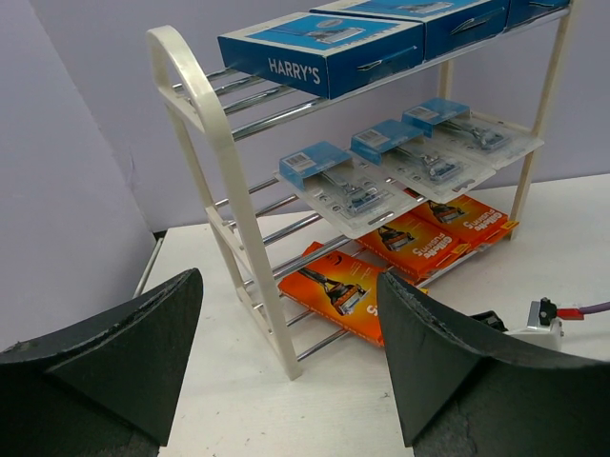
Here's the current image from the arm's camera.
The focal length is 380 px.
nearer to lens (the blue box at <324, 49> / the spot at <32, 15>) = blue box at <324, 49>
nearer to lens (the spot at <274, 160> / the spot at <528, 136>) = spot at <528, 136>
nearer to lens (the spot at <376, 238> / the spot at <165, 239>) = spot at <376, 238>
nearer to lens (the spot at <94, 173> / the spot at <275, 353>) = spot at <275, 353>
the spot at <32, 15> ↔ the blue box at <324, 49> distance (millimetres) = 511
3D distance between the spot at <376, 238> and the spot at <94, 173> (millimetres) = 494
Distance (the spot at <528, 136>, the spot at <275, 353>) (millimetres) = 464
